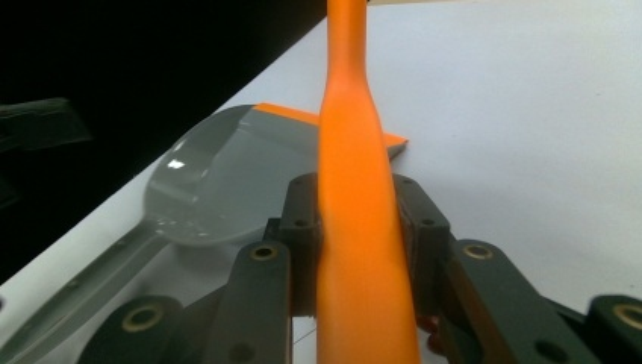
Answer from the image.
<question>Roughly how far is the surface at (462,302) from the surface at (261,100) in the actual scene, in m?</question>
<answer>0.320 m</answer>
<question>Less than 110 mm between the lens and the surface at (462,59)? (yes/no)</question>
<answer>no</answer>
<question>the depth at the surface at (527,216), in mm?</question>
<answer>155 mm</answer>
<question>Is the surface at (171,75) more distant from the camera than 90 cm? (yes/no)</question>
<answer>no</answer>
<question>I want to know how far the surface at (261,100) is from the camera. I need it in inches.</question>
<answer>13.8 in</answer>
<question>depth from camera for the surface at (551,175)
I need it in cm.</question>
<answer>16.5 cm</answer>
